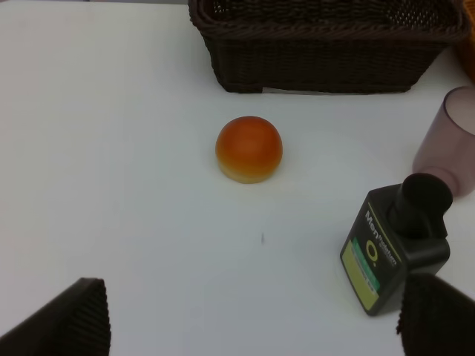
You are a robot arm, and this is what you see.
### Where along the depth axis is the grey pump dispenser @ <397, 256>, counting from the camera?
It's roughly 30.6 cm from the lens.

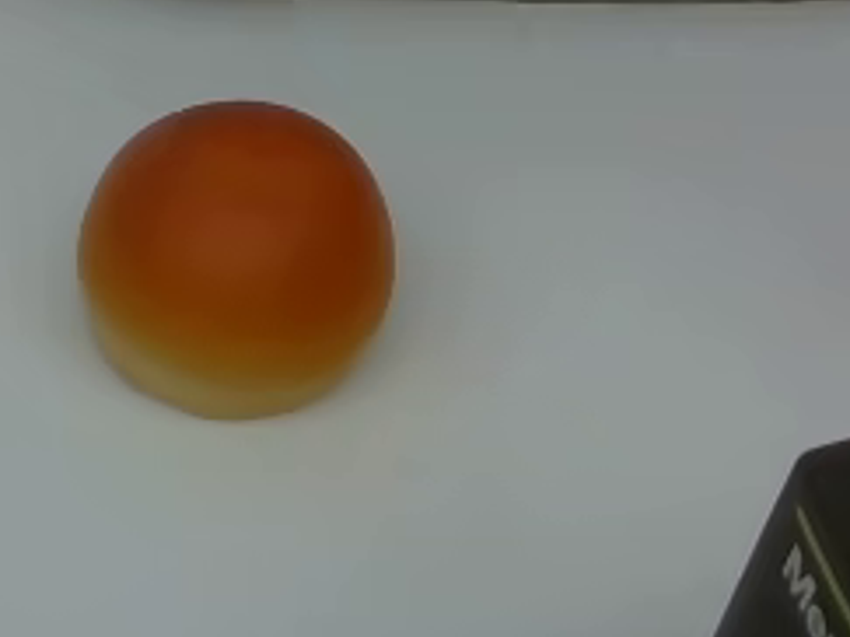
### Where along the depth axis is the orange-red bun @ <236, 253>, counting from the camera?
It's roughly 42.1 cm from the lens.

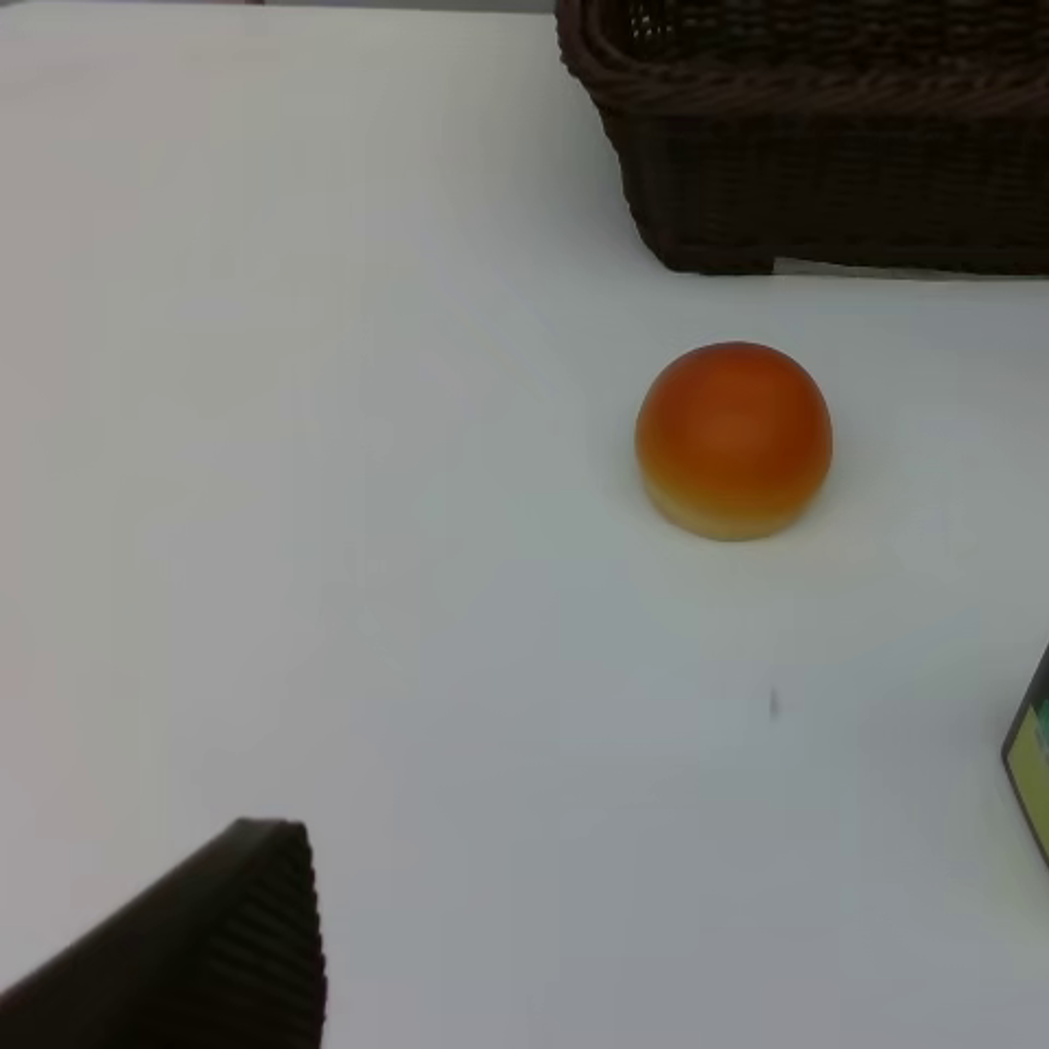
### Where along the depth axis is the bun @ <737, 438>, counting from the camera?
It's roughly 42.0 cm from the lens.

